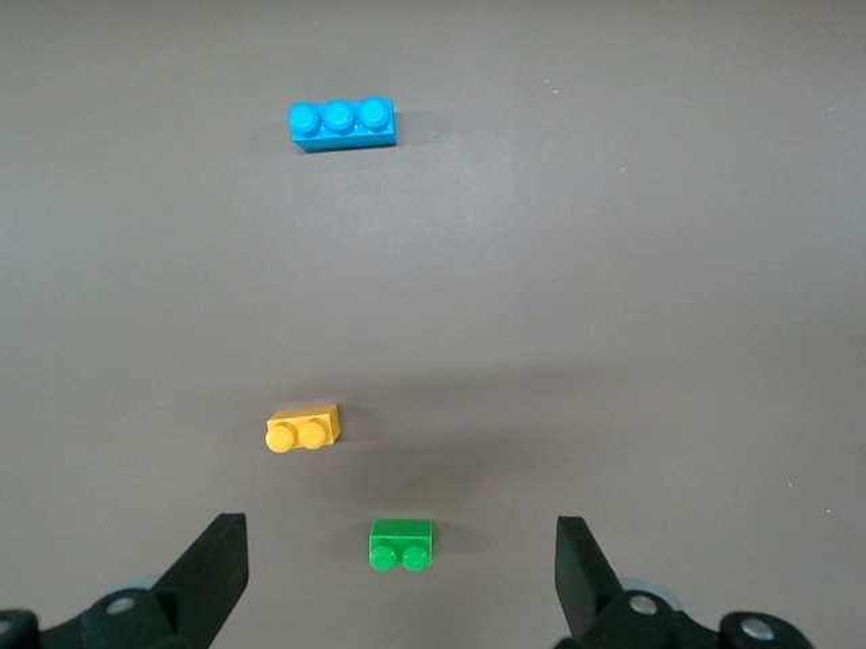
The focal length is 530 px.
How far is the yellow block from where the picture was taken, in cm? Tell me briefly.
Roughly 49.9 centimeters from the viewpoint.

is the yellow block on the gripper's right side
No

